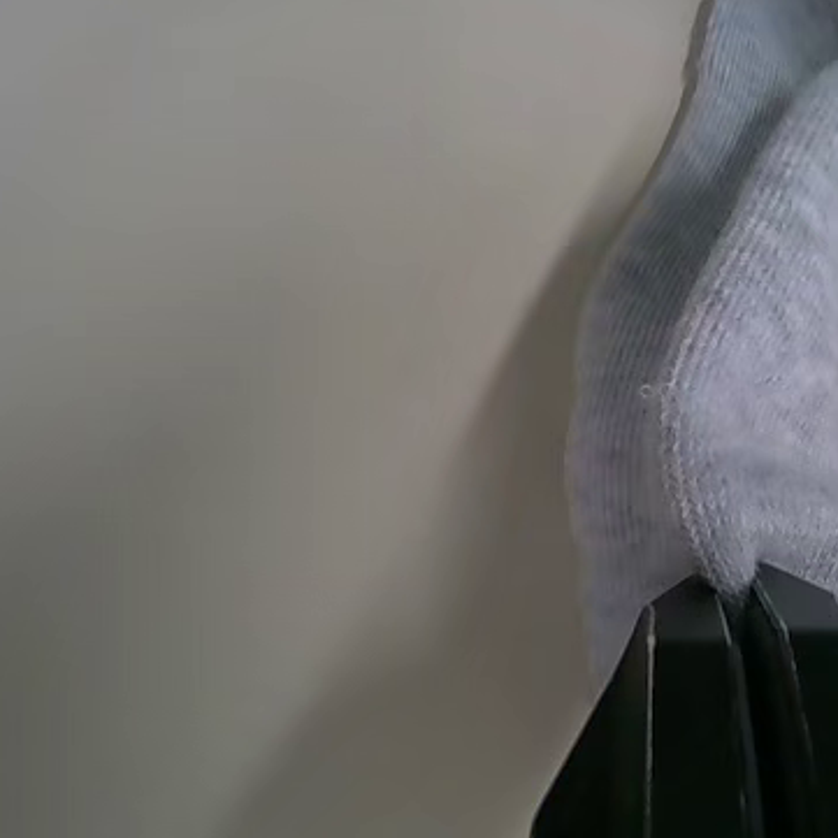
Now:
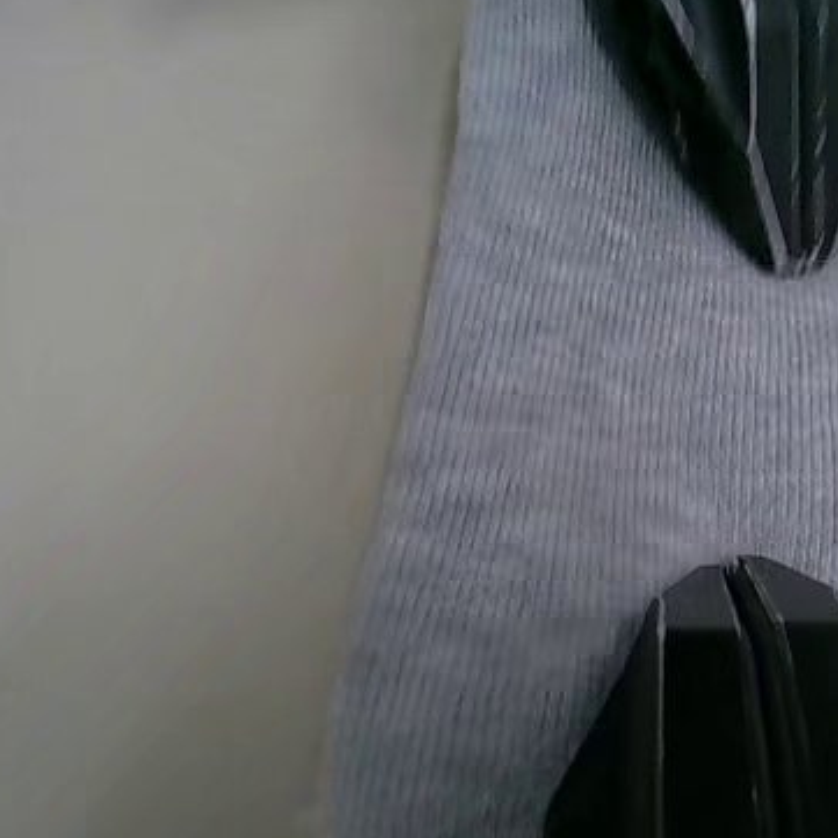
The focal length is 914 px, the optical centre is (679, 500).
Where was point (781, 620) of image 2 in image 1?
on the gripper
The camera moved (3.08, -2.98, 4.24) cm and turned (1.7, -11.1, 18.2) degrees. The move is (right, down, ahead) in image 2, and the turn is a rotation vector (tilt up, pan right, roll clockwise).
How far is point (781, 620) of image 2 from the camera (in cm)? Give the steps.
Same point in image 1: it moves with the camera, so can't triangulate
Depth by eye ≈ 7.3 cm
